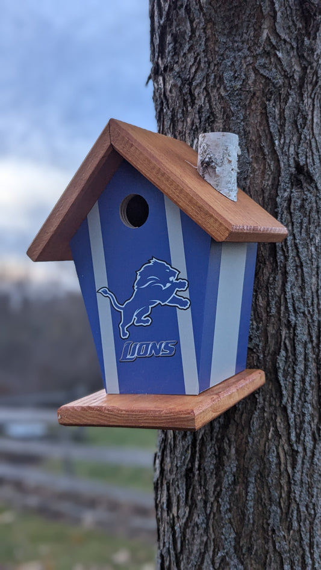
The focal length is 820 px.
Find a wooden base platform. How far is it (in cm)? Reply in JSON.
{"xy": [161, 406], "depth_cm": 68.4}
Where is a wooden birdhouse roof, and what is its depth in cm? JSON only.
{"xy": [165, 177], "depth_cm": 69.7}
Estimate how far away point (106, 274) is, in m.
0.757
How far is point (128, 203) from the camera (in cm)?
76.8
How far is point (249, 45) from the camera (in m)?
0.838
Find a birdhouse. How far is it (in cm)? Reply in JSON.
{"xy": [158, 263], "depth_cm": 72.9}
